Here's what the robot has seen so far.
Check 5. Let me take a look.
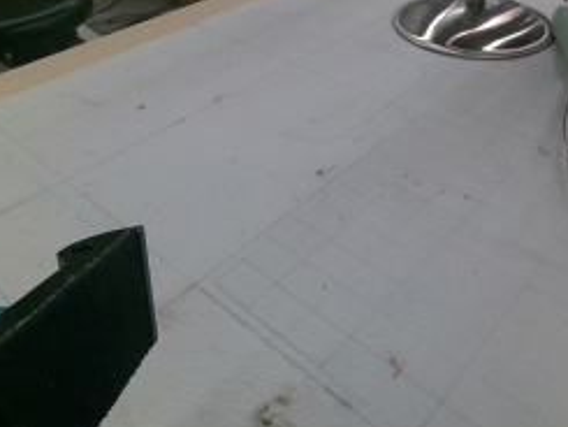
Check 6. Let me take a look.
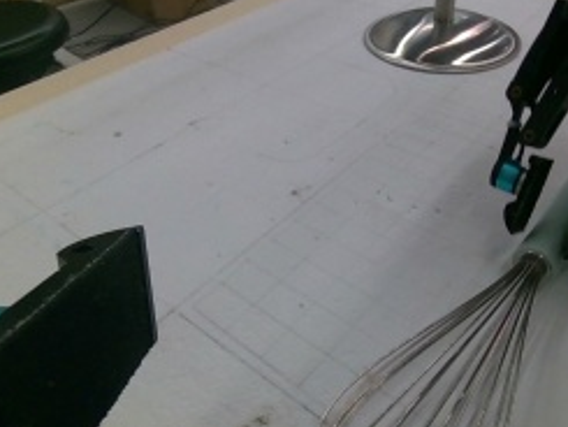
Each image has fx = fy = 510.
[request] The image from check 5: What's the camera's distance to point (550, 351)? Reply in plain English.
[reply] 207 mm from the camera.
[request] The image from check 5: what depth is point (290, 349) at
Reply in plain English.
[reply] 222 mm from the camera.
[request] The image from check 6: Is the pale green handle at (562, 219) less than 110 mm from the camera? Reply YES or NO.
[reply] NO
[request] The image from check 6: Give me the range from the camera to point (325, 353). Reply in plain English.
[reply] Approximately 231 mm.
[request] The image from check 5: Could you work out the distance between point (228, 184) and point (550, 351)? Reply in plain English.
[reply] The distance is about 197 mm.
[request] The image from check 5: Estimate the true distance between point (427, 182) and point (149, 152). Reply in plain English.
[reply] It's about 180 mm.
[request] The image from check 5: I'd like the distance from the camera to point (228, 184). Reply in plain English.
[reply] About 310 mm from the camera.
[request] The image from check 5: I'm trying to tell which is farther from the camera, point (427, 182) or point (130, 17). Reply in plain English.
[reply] Point (130, 17) is further.
